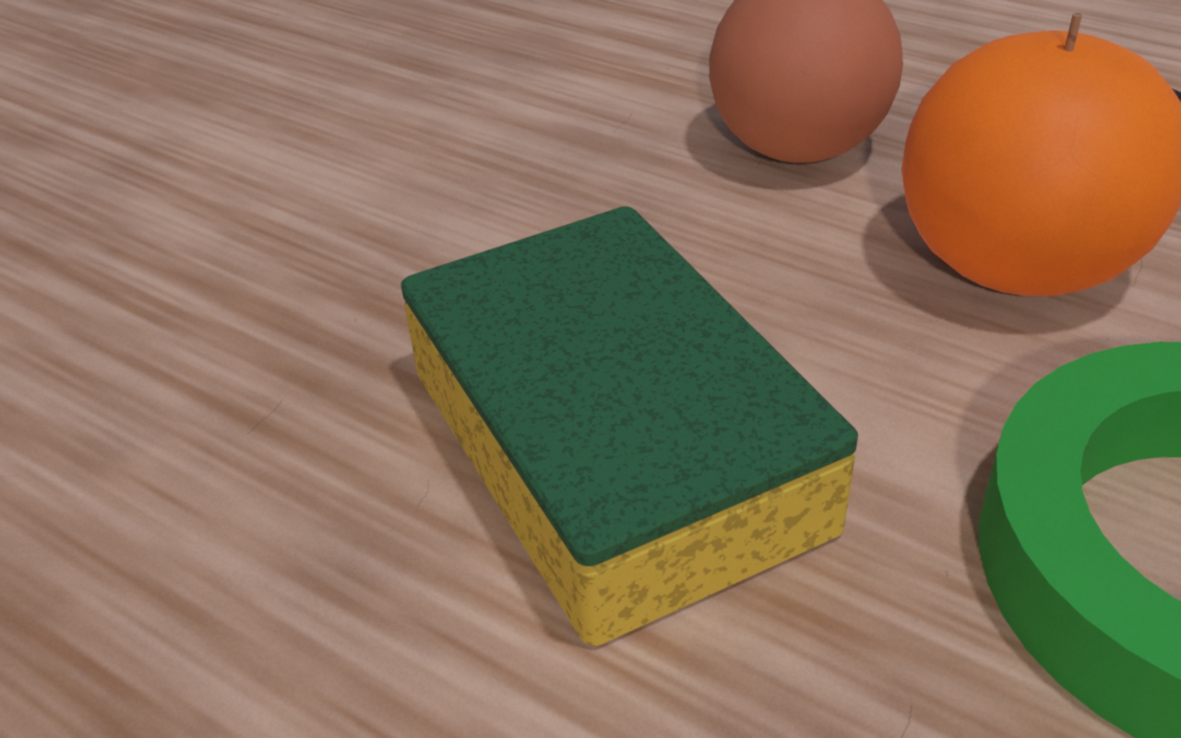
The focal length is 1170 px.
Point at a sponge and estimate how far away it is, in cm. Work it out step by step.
Location: (626, 419)
Endpoints: (488, 489), (751, 326)
Span in pixels = √((751 − 488)² + (489 − 326)²) = 309 px
True span ≈ 7.9 cm
Depth = focal length × true span ÷ span in pixels = 1170 × 7.9 ÷ 309 = 29.9 cm
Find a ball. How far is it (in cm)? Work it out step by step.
Location: (805, 74)
Endpoints: (709, 81), (900, 81)
Span in pixels = 900 − 709 = 191 px
True span ≈ 6.3 cm
Depth = focal length × true span ÷ span in pixels = 1170 × 6.3 ÷ 191 = 38.6 cm
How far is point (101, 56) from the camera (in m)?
0.514
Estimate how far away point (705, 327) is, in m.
0.301
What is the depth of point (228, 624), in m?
0.280
